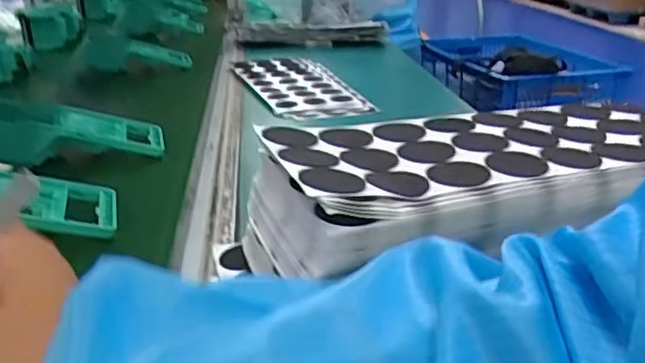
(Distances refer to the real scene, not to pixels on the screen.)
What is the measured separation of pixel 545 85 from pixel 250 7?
111.1 cm

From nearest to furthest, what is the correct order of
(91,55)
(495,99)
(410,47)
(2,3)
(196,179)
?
(196,179)
(91,55)
(2,3)
(495,99)
(410,47)

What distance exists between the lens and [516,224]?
0.333 metres

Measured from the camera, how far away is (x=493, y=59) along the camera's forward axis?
244.5cm

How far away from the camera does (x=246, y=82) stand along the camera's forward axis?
893mm

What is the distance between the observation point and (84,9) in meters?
1.490

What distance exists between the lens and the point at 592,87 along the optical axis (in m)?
2.180

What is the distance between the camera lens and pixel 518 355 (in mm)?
222

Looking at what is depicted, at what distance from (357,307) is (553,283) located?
0.256 feet

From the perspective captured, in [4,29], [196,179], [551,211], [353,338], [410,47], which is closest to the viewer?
[353,338]

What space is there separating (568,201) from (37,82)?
0.910 m

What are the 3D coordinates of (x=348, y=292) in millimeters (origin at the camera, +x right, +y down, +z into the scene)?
(11, 45, 252)

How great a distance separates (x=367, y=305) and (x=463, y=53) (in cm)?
252.0

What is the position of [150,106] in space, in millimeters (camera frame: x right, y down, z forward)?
(-287, -125, 1032)

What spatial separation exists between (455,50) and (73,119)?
94.45 inches

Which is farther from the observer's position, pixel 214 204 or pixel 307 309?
pixel 214 204

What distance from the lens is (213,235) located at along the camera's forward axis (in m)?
0.475

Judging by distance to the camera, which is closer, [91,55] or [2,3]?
[91,55]

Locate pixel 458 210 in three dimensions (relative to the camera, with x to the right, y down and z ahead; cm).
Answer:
(7.0, 1.5, 31.8)

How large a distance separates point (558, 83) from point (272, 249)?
2007mm

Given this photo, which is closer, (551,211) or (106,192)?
(551,211)

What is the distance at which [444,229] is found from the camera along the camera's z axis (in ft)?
1.044

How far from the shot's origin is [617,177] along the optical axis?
35.1cm
